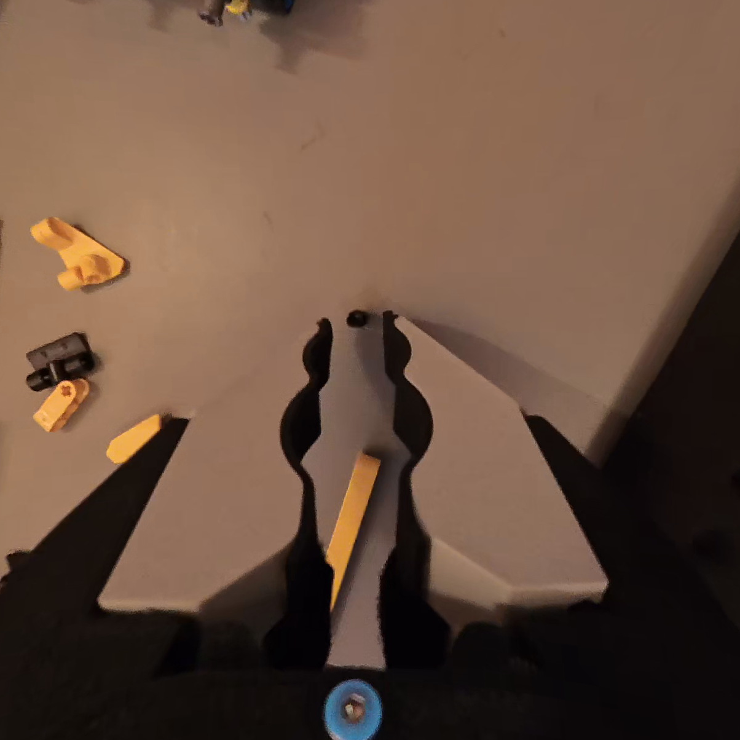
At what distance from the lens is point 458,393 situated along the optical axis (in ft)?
0.334

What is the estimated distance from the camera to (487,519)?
7.5 centimetres

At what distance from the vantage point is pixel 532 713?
1.97 inches

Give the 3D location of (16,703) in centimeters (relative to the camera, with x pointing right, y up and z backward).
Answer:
(-3.9, -3.6, -5.3)

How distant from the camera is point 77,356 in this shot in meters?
0.178

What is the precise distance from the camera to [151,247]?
17.6 centimetres

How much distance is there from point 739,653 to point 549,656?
0.022 meters

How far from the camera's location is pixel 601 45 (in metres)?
0.149

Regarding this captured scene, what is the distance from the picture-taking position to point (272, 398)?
10.0 cm

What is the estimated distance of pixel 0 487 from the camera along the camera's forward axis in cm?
19.6

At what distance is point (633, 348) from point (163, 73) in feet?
0.594

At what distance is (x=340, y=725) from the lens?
0.164ft

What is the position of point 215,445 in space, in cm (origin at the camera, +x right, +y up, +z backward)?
(-2.8, -1.3, -8.7)

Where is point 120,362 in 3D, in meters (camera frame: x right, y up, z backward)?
(-0.094, 0.003, -0.182)
